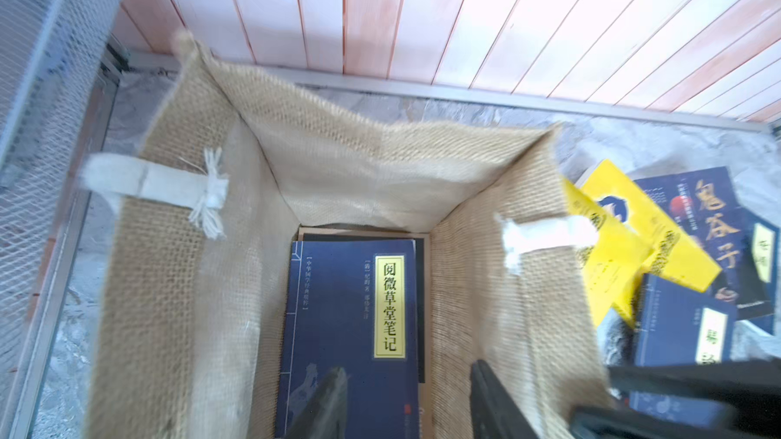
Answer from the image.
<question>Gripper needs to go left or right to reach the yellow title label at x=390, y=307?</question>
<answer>left</answer>
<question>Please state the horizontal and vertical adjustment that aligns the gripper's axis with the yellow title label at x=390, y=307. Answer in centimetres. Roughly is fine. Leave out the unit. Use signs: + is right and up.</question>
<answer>[-2, -13]</answer>
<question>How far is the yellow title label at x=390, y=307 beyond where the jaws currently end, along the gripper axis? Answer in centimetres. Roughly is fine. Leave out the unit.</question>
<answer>16</answer>
